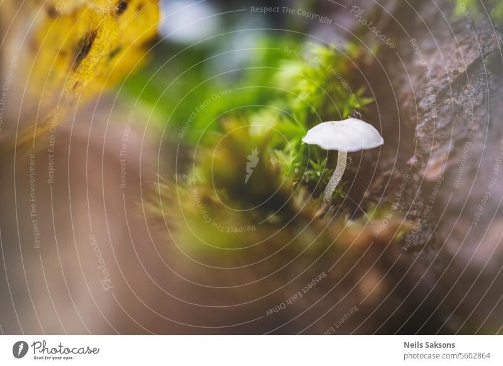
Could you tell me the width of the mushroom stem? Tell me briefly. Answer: About 0.2 cm.
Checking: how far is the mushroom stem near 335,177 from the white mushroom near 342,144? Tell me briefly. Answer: Just about 0.8 cm.
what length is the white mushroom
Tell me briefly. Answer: 2.1 cm.
